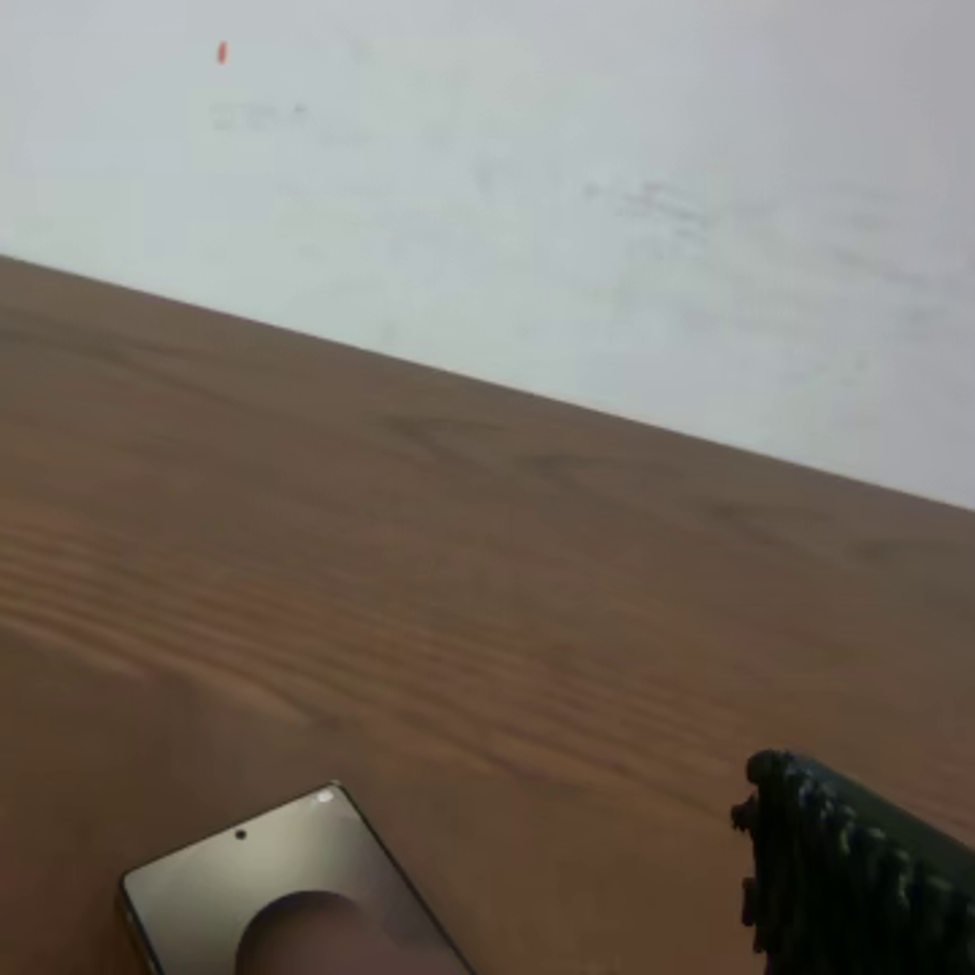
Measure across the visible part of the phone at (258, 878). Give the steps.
Physical span ≈ 8.3 cm
Endpoints: (123, 878), (407, 878)
Span in the image = 407 − 123 = 284 px
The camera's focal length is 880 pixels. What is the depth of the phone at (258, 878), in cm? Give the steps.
Depth = focal length × physical span / span in the image = 880 × 8.3 / 284 = 25.7 cm
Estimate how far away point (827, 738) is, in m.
0.38
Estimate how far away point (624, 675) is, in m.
0.38
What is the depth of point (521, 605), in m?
0.41
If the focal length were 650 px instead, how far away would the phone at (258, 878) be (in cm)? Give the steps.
Depth = focal length × physical span / span in the image = 650 × 8.3 / 284 = 19.0 cm
